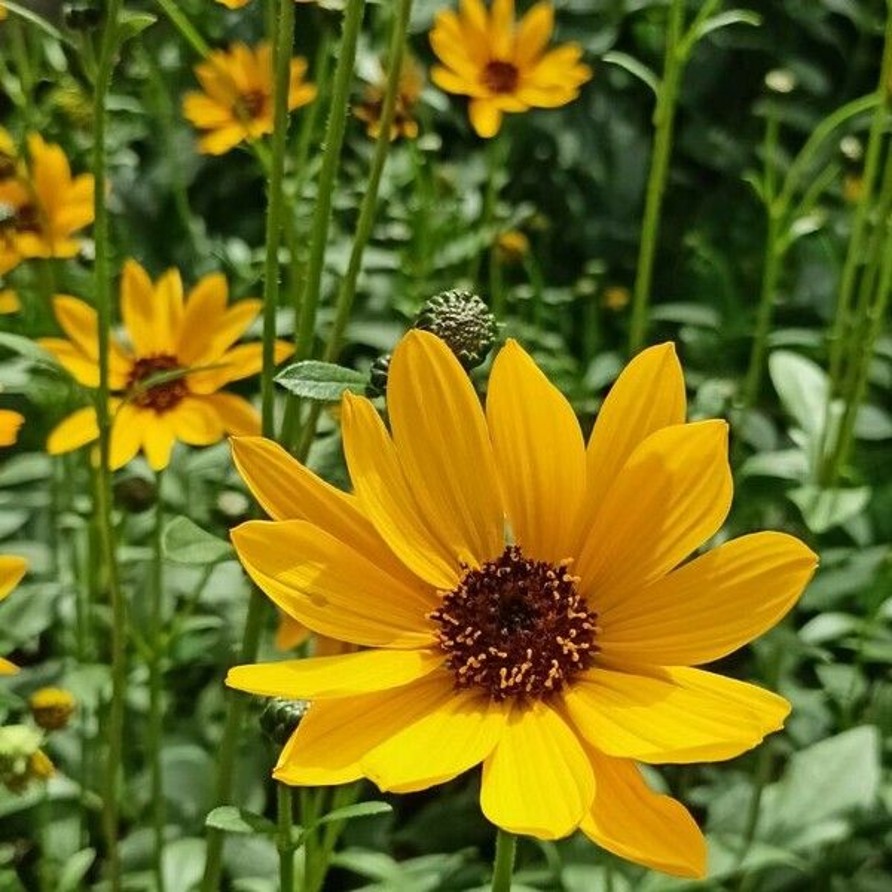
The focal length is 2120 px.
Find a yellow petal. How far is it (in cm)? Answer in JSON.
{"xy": [446, 448], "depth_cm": 23.9}
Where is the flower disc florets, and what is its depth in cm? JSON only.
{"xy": [516, 628], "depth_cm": 24.9}
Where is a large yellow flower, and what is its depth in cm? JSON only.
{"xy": [518, 599], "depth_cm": 24.9}
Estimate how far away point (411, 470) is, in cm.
24.0
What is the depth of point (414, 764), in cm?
21.7
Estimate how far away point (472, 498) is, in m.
0.245
